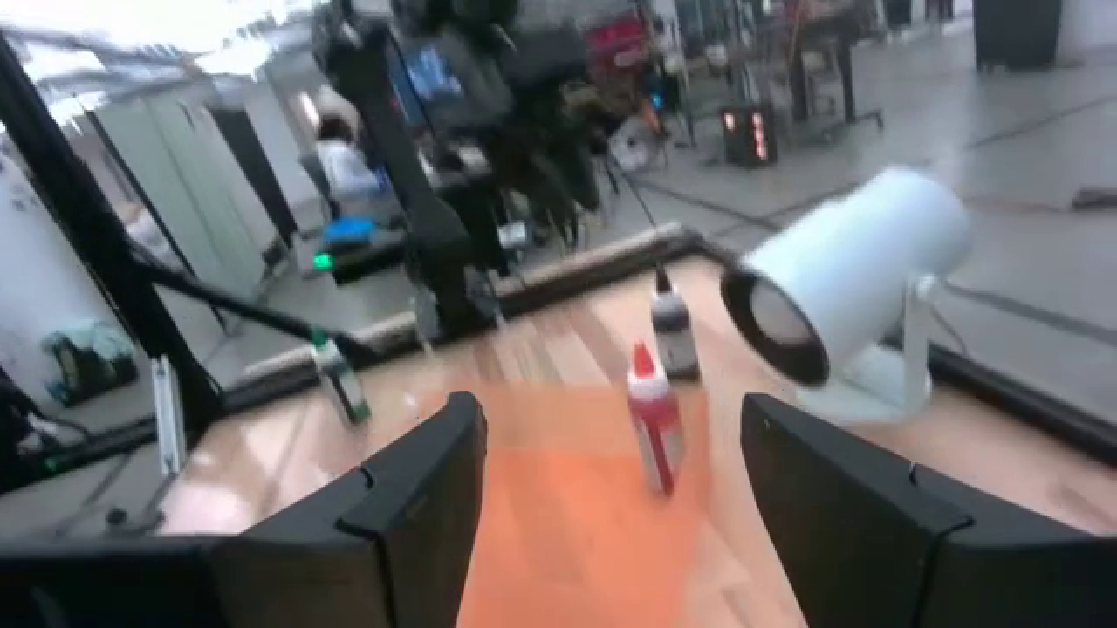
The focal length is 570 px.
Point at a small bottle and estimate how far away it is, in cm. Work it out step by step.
Pixel: (653, 402)
Edges: (634, 423), (678, 413)
Apparent span = √((678 − 634)² + (423 − 413)²) = 45 px
True span ≈ 3.1 cm
Distance = focal length × true span ÷ apparent span = 570 × 3.1 ÷ 45 = 39.3 cm
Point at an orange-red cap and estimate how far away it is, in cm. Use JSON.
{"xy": [641, 356], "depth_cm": 38.7}
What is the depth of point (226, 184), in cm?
385.4
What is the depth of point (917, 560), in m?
0.06
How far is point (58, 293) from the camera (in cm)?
343.6
